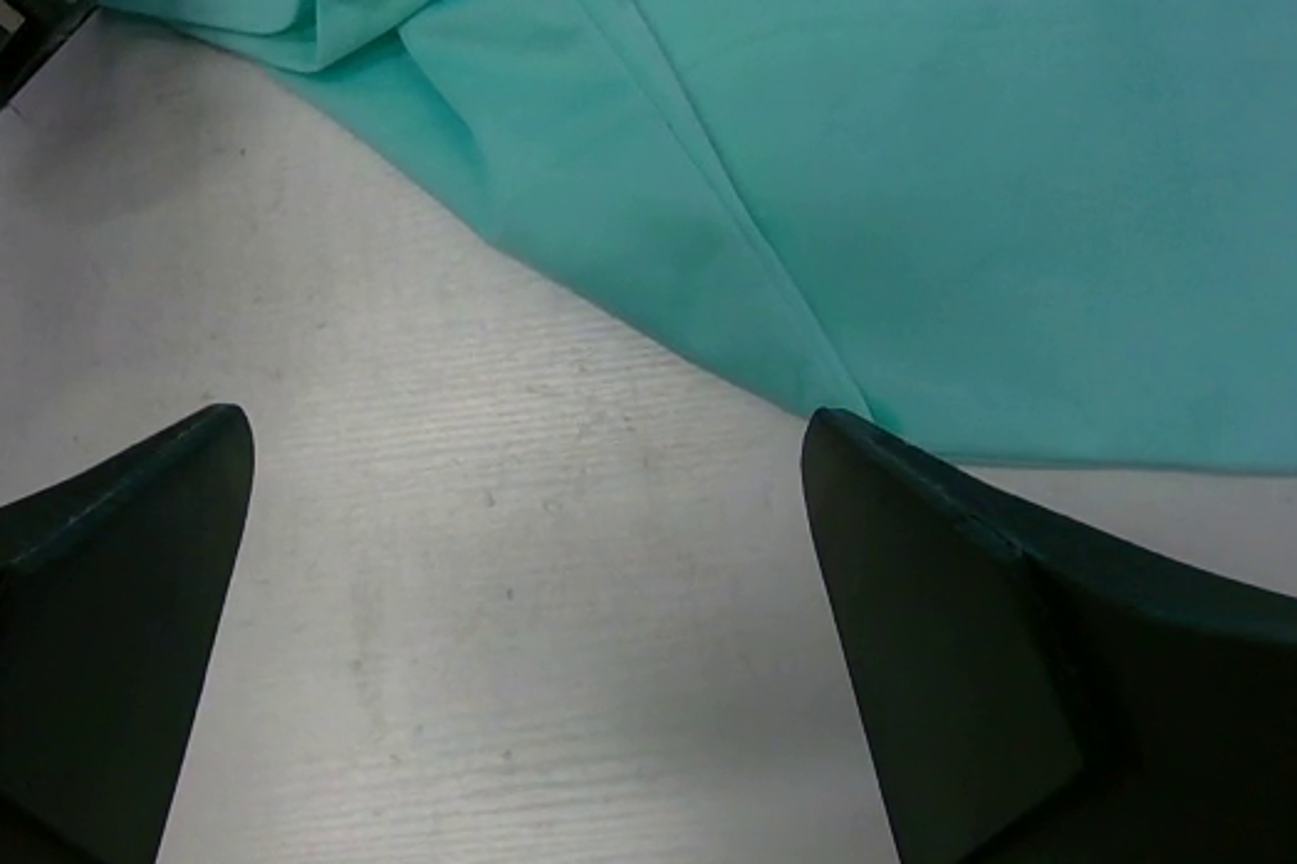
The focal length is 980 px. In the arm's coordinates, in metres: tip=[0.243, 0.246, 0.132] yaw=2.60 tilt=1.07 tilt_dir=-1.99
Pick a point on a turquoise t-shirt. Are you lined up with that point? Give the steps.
Turquoise t-shirt: at (874, 43)
Spot straight below the gripper: (613, 445)
Offset right in the image ≈ 0.078 m
Offset up in the image ≈ 0.115 m
Image right, in the arm's axes = (cos(yaw), sin(yaw)) = (cos(2.60), sin(2.60)) = (-0.857, 0.516)
Image up, in the arm's axes = (-sin(yaw), cos(yaw)) = (-0.516, -0.857)
Move = offset right * image right + offset up * image up = 0.078 * (-0.857, 0.516) + 0.115 * (-0.516, -0.857) = (-0.126, -0.058) m
Target = tip + move = (0.243, 0.246) + (-0.126, -0.058) = (0.117, 0.188) m
Length of the move = sqrt((-0.126)^2 + (-0.058)^2) = 0.139 m
Lined up (within 0.02 m)? 0.139 >= 0.02, so no
